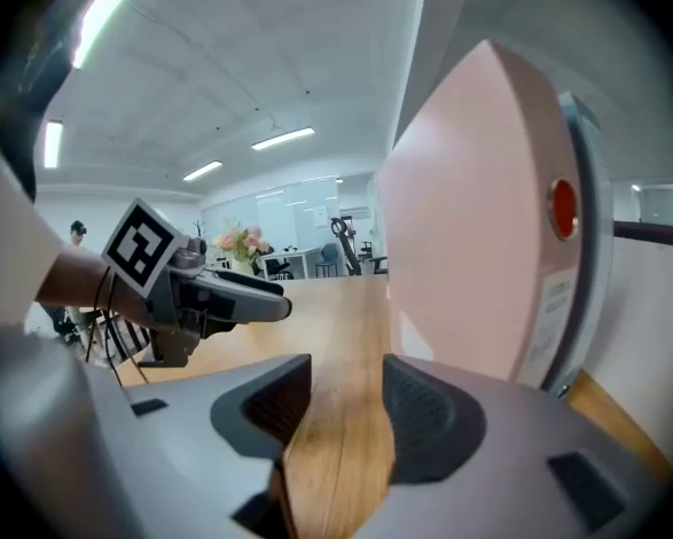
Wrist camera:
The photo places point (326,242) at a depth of four hundred eleven centimetres.
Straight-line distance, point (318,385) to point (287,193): four hundred fifty-four centimetres.
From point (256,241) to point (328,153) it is four hundred eighteen centimetres.
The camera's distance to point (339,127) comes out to three hundred thirty centimetres.
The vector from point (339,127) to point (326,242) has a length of two hundred seventy-five centimetres.
